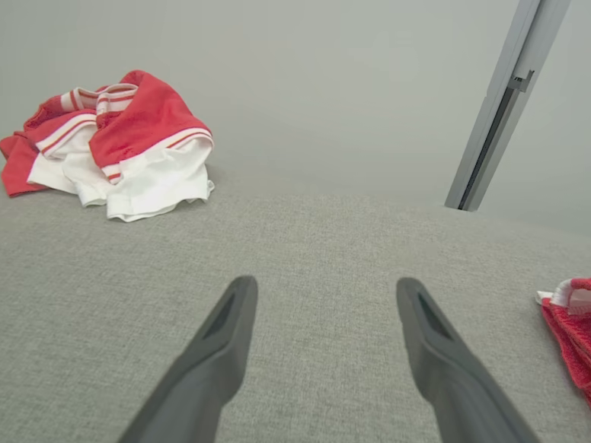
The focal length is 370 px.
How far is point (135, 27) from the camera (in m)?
0.600
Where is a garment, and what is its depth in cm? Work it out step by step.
Location: (112, 145)
Edge pixels: (4, 184), (204, 125)
Size in the image = √((204 - 4)² + (184 - 125)²) = 209 px
Physical size ≈ 18.3 cm
Distance = focal length × physical size / size in the image = 370 × 18.3 / 209 = 32.4 cm
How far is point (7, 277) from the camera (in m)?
0.228
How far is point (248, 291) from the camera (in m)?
0.095
